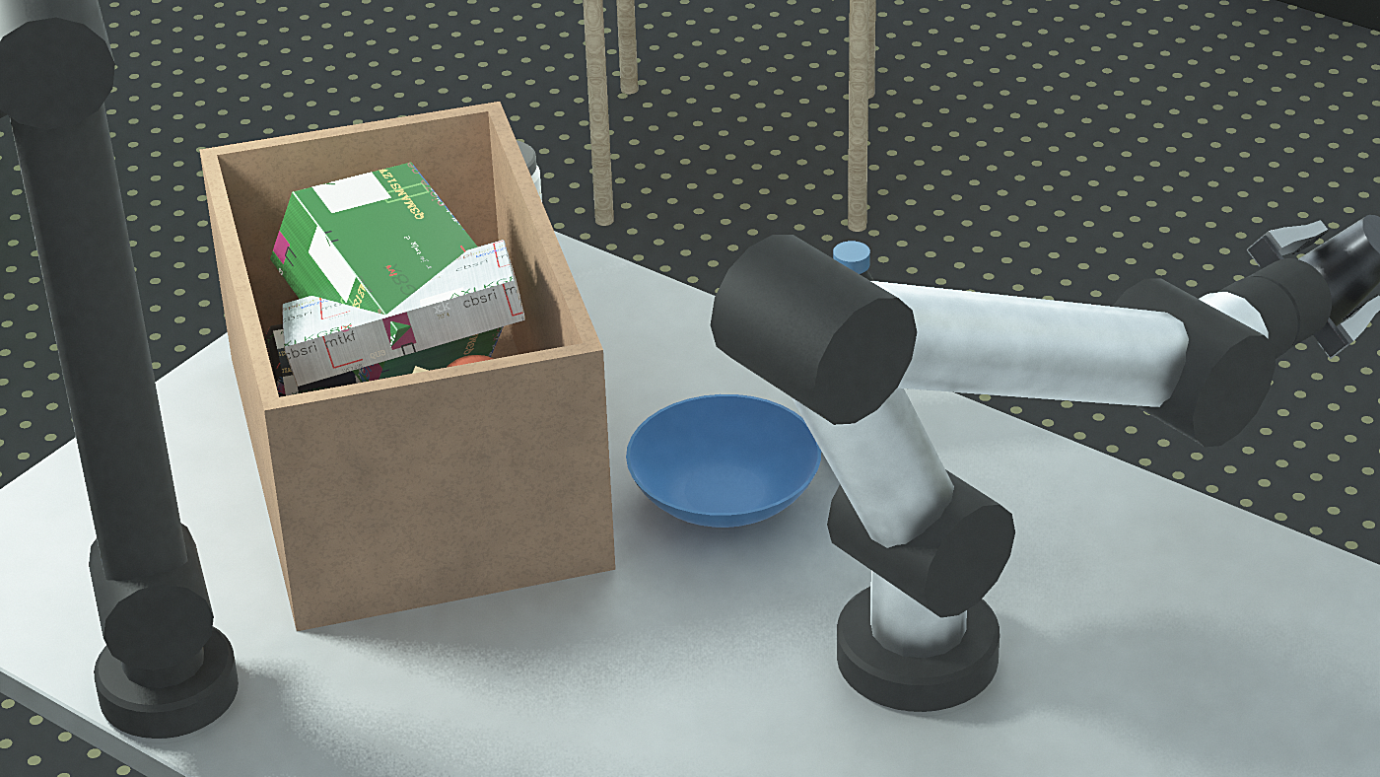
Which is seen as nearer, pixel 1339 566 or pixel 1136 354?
pixel 1136 354

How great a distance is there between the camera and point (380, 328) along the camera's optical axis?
226.8 cm

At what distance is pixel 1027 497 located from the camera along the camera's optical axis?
7.831 ft

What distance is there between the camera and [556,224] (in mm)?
4333

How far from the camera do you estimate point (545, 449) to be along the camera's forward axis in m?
2.237

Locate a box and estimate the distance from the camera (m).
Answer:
(429,312), 2.268 m

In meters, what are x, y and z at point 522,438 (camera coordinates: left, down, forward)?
(0.129, 0.038, 2.225)

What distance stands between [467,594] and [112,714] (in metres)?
0.297

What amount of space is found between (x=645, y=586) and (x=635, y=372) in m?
0.288

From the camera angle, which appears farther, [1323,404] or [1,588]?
[1323,404]

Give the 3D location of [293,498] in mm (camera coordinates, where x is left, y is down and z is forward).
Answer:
(303, 84, 2201)

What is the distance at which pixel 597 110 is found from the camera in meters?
4.205

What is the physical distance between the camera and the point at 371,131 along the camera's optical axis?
245.9cm

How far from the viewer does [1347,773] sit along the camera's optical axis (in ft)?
6.960

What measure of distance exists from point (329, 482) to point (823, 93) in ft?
8.274

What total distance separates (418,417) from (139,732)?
317 millimetres

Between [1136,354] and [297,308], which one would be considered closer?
[1136,354]

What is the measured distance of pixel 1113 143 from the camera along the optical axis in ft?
14.670
